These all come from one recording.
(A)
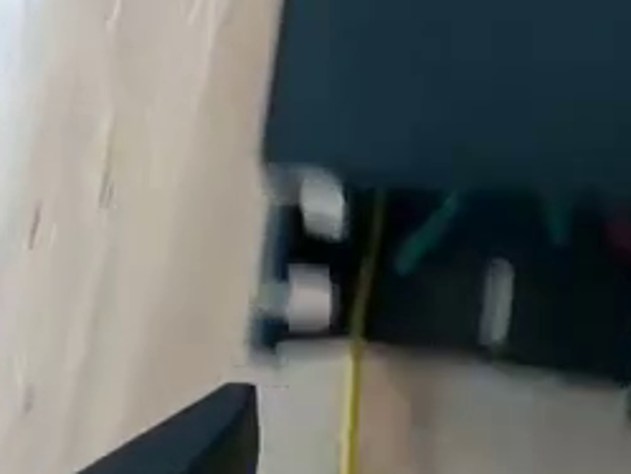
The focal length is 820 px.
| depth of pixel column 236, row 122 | 16.2 centimeters. |
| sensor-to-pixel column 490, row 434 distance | 14.2 centimeters. |
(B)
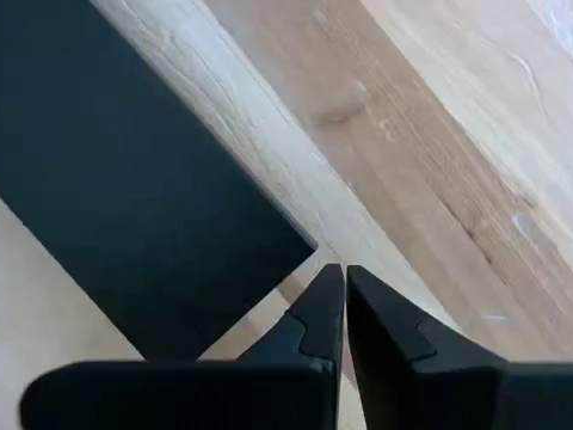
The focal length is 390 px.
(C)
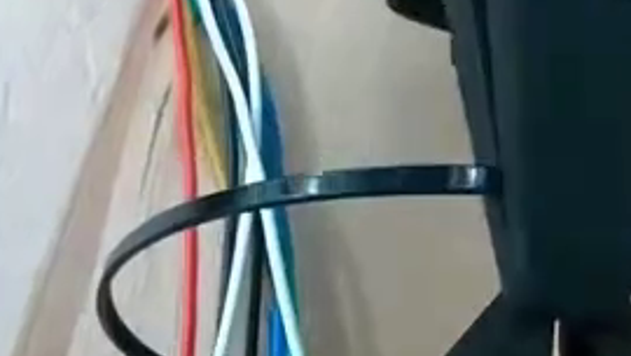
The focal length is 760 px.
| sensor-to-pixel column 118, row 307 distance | 15.9 centimeters. |
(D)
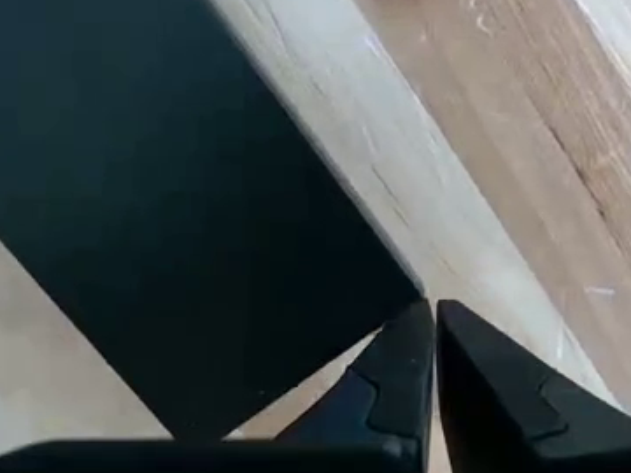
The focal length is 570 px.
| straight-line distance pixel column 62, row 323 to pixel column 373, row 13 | 10.8 centimeters. |
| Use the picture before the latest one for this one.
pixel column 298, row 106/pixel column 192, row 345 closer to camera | Pixel column 192, row 345. |
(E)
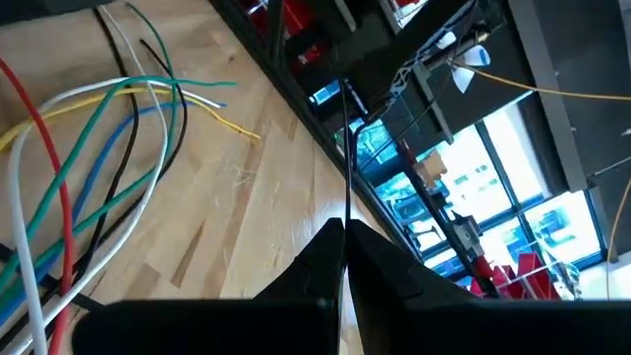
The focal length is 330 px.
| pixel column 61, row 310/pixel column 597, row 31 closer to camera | Pixel column 61, row 310. |
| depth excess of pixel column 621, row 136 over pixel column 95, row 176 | 296.7 centimeters. |
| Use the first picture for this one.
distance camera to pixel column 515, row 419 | 14.0 centimeters. |
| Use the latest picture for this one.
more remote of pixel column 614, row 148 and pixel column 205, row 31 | Pixel column 614, row 148. |
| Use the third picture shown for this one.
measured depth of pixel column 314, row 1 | 20.4 centimeters. |
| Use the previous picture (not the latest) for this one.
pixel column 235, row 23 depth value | 13.1 centimeters. |
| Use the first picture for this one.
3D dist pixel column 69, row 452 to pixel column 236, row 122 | 7.4 centimeters. |
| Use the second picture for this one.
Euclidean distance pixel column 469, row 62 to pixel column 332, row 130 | 5.3 centimeters. |
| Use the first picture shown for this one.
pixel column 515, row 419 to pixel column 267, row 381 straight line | 4.7 centimeters. |
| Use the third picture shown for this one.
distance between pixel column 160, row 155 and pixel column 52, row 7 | 4.5 centimeters. |
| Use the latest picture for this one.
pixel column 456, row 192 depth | 323.7 centimeters. |
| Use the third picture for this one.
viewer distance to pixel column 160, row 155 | 17.6 centimeters. |
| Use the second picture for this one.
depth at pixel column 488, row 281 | 13.1 centimeters. |
